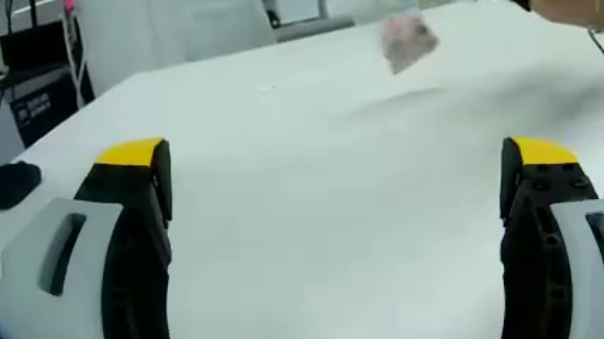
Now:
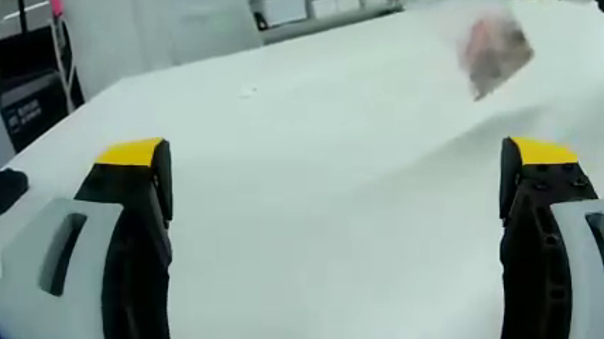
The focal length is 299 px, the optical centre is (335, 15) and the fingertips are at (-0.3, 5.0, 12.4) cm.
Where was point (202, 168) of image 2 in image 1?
[205, 166]
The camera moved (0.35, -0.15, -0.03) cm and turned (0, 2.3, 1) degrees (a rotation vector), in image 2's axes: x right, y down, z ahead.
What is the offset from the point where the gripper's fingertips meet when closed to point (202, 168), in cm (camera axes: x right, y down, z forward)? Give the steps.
In image 1: (205, 166)
Lens distortion: too large to triangulate
Depth by eye: about 26.3 cm
Right of the camera: about -14.0 cm
Down from the camera: about 16.1 cm
Offset = (right, down, depth) - fingertips = (-14.0, 16.1, 26.3) - (-0.3, 5.0, 12.4) = (-13.7, 11.1, 13.9) cm
Would the fingertips close on that exact spot? no
